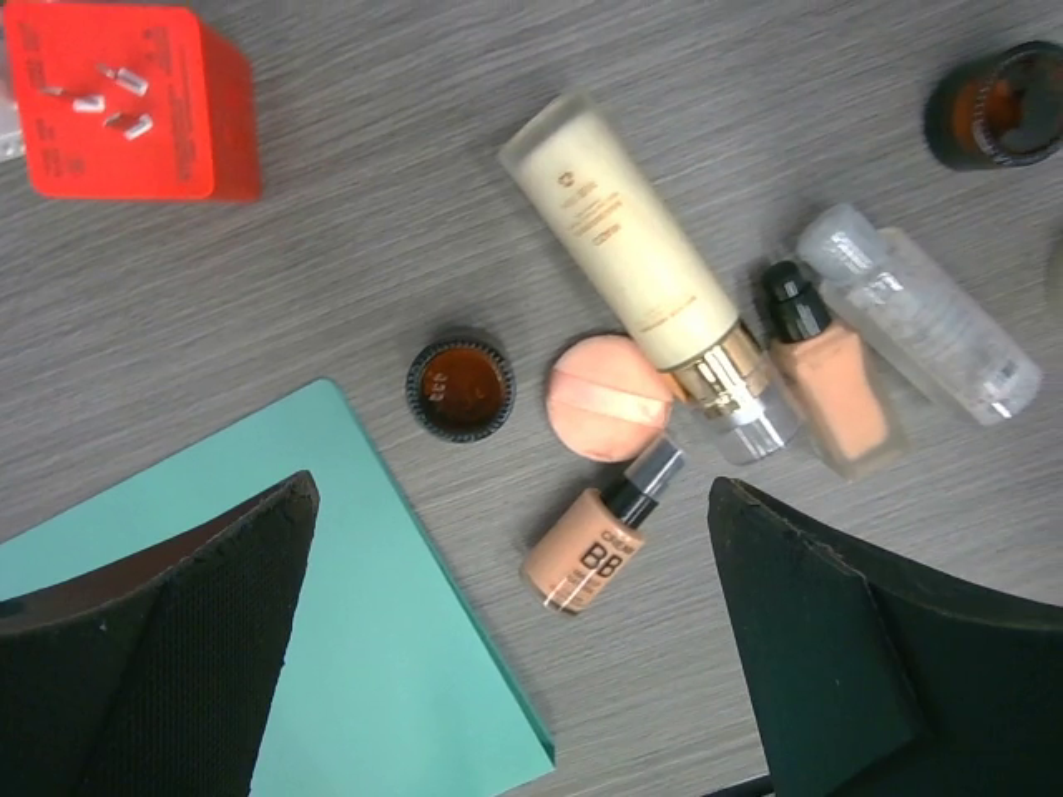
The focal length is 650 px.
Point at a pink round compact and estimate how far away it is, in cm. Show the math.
Position in the image: (607, 397)
Opposite edges: (562, 356), (649, 443)
Size in pixels = √((649 − 562)² + (443 − 356)²) = 123 px
Physical size ≈ 5.7 cm
Distance = focal length × physical size / size in pixels = 650 × 5.7 / 123 = 30.1 cm
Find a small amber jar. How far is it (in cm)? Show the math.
Position in the image: (994, 112)
Opposite edges: (991, 56), (998, 166)
Size in pixels = √((998 − 991)² + (166 − 56)²) = 110 px
Physical size ≈ 4.2 cm
Distance = focal length × physical size / size in pixels = 650 × 4.2 / 110 = 24.8 cm
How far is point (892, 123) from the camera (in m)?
0.281
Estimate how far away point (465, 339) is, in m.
0.267
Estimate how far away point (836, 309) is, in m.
0.277
